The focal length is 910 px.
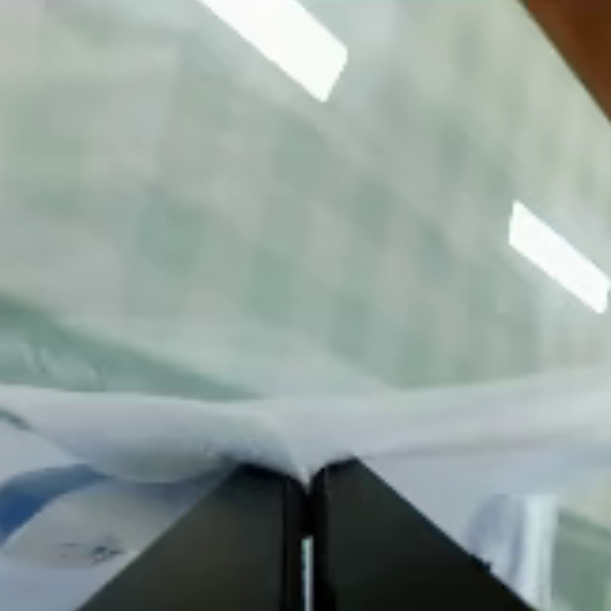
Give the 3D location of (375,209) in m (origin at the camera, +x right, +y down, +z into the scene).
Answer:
(0.045, -0.062, 0.584)

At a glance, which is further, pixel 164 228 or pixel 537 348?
pixel 537 348

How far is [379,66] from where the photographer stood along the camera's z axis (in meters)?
0.59

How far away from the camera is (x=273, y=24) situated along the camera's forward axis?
51.1 cm

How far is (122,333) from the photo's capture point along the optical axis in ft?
1.40

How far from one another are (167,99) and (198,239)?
70 millimetres

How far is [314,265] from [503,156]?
0.26 metres

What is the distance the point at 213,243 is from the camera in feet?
1.55

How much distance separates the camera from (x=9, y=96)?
0.38m

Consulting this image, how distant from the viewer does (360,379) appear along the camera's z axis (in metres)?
0.57

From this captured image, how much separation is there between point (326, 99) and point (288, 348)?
0.15m

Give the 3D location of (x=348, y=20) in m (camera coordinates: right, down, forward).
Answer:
(0.027, -0.177, 0.565)

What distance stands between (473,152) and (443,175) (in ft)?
0.16

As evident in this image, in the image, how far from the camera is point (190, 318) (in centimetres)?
45.8

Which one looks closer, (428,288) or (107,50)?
(107,50)

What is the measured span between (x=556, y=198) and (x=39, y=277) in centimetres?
52.9

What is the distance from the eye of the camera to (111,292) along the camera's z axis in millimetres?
421

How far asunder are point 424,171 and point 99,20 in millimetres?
277

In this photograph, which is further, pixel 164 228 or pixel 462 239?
pixel 462 239

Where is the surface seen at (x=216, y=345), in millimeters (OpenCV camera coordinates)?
(-46, 21, 472)

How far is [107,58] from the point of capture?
42.3cm
